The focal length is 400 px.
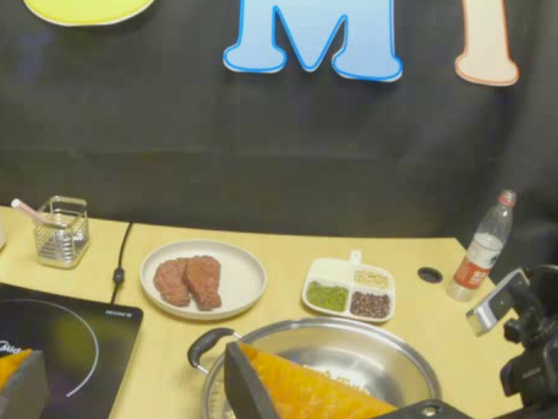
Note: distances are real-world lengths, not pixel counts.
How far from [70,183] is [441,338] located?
2.825ft

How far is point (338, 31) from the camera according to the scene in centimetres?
72.4

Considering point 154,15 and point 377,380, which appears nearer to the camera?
point 377,380

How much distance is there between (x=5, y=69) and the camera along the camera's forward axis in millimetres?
633

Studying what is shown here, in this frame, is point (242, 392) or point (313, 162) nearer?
point (242, 392)

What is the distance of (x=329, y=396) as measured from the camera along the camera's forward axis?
124 mm

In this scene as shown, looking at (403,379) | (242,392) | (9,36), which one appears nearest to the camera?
(242,392)

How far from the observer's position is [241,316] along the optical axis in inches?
24.49

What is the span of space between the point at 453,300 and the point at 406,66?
55.2cm

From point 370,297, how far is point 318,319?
20.0 cm

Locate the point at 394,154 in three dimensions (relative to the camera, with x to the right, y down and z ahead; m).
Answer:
(0.275, -0.130, 0.878)

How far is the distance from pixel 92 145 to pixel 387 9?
726 millimetres

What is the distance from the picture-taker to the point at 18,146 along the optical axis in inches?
28.50

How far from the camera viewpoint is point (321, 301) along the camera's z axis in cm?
67.0

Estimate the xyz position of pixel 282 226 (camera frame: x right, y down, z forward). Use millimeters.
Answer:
(9, 44, 927)

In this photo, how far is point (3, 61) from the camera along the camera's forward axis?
624 millimetres

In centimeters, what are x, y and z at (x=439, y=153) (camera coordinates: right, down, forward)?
(40.2, -13.3, 89.1)

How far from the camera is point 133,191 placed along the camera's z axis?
32.79 inches

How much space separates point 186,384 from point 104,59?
688mm

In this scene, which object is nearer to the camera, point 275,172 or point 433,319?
point 433,319

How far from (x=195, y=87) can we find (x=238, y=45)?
0.13 metres

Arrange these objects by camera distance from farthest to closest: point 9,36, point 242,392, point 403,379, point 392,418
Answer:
1. point 9,36
2. point 403,379
3. point 242,392
4. point 392,418

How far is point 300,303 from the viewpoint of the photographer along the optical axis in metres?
0.68
